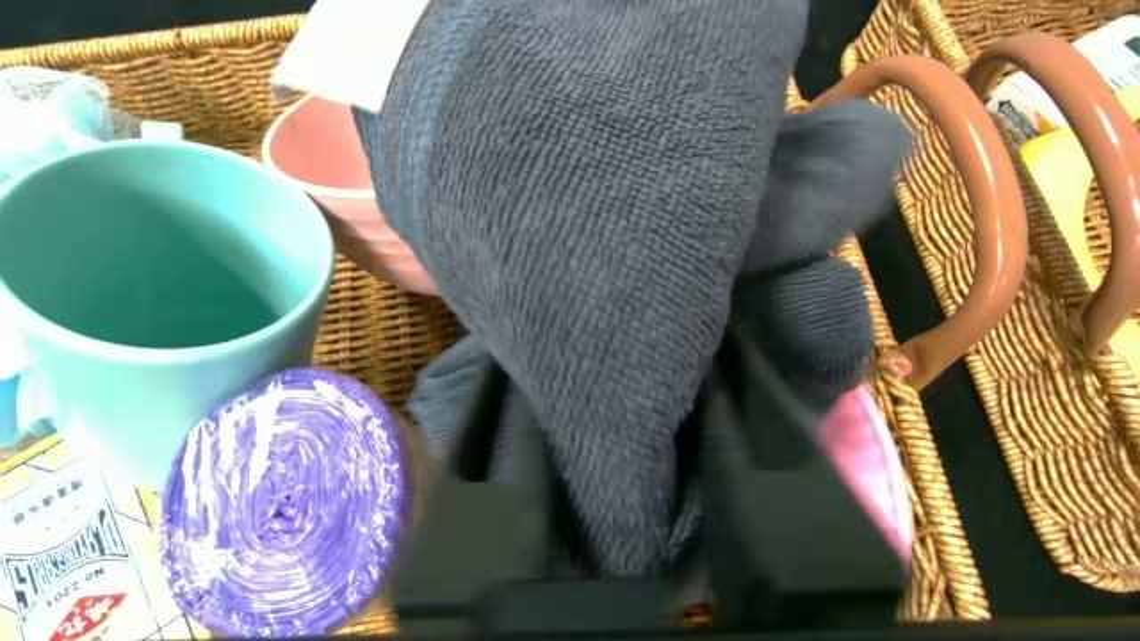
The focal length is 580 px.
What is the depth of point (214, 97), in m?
0.298
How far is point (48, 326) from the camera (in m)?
0.133
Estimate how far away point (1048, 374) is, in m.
0.229
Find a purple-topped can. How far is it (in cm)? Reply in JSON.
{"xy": [287, 499], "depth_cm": 13.8}
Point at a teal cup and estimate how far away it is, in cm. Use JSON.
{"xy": [168, 255], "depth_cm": 19.3}
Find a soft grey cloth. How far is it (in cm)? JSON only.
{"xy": [567, 139], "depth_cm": 8.7}
